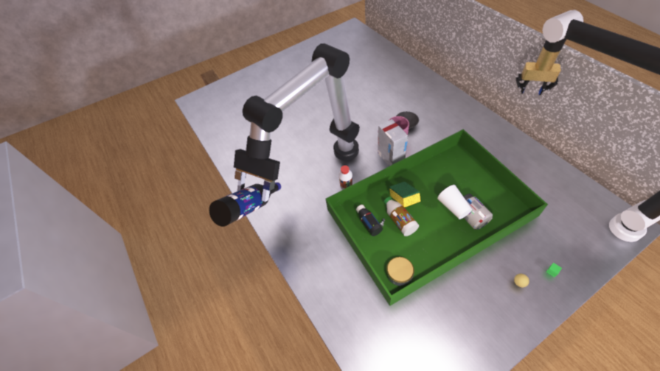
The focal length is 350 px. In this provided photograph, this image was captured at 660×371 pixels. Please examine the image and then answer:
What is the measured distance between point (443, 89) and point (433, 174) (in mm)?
490

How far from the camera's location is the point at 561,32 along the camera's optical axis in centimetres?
100.3

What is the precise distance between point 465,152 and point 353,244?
60.0 cm

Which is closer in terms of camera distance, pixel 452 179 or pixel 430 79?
pixel 452 179

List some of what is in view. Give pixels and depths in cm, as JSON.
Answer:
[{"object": "sponge", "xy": [405, 193], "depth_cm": 117.6}, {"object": "cup", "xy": [455, 202], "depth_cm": 112.9}, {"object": "ball", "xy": [521, 280], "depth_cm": 103.9}, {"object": "bottle", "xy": [345, 177], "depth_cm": 126.6}]

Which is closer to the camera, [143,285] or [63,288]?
[63,288]

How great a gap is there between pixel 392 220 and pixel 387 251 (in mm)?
119

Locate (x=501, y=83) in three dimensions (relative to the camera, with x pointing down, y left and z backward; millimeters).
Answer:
(-429, -719, -1485)

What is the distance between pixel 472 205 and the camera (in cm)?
115.3

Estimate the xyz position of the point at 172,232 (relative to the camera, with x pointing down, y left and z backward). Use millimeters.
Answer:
(309, 1020, -2300)

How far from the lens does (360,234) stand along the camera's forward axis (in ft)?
3.979

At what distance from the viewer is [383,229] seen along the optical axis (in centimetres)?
121.6

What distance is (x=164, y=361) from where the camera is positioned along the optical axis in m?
1.849

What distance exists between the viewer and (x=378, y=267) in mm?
1138

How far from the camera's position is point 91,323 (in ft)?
4.808

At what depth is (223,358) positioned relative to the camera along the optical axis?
183.1 cm

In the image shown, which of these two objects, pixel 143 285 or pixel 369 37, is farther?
pixel 143 285

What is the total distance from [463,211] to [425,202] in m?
0.169
